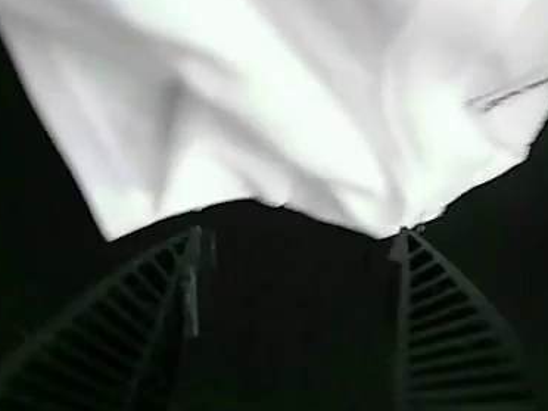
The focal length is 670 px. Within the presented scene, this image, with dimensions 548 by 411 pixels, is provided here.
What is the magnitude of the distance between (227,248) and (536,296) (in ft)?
0.355

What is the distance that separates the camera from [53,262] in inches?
9.02

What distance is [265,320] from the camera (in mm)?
245

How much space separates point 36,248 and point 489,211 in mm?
151

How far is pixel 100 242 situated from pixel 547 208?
147 millimetres

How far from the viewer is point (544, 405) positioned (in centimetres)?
8.9

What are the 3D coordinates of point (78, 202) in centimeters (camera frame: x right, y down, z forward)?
(-6.4, -0.1, 21.7)

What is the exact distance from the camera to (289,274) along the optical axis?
23.5 cm

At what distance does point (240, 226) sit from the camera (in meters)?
0.224

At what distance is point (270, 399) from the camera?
265 millimetres

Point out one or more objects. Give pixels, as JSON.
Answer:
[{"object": "rumpled white cloth", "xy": [252, 22]}]

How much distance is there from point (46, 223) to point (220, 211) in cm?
5.8

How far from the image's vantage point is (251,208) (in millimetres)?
221

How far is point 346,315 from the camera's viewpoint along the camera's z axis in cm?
24.5

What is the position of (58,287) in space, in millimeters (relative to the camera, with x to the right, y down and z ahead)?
(-76, 29, 234)
